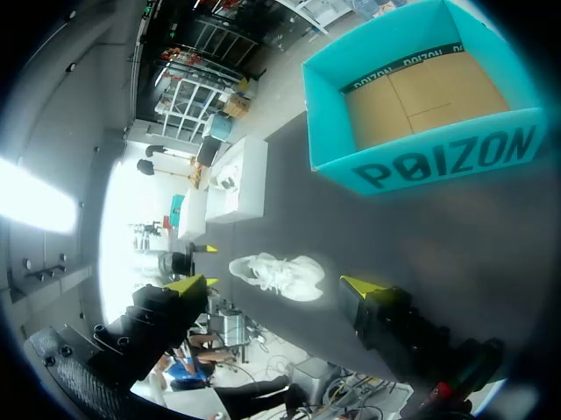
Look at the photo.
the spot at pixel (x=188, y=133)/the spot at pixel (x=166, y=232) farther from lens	spot at pixel (x=188, y=133)
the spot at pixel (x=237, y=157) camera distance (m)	0.79
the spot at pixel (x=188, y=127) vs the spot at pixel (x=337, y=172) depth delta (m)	3.97
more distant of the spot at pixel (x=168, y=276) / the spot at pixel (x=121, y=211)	spot at pixel (x=121, y=211)
